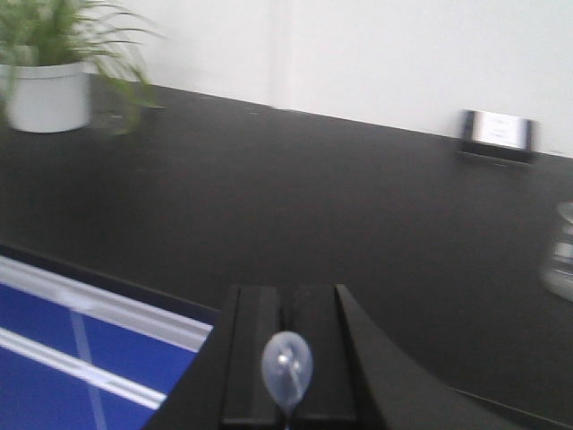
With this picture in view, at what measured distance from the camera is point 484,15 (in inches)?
35.23

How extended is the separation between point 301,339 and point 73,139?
863mm

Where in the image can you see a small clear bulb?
(286, 365)

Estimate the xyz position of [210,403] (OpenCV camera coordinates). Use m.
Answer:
(-0.013, 0.034, 0.074)

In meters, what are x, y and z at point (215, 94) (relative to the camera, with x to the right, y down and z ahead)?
(-0.186, -0.280, 1.168)

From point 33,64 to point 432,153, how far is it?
772 millimetres

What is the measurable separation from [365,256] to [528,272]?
20.5 cm

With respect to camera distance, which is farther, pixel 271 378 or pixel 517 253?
pixel 517 253

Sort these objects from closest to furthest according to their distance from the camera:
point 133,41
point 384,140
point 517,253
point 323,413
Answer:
point 323,413 < point 517,253 < point 384,140 < point 133,41

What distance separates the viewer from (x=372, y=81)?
1.02m

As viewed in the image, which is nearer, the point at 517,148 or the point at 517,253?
the point at 517,253

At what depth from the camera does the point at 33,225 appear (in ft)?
1.92

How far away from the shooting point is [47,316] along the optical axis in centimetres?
60.9

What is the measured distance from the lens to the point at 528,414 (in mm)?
376

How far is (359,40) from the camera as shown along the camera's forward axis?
0.99 m

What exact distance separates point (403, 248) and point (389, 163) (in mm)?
297

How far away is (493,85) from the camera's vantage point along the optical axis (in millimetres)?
941

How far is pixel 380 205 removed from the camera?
2.280ft
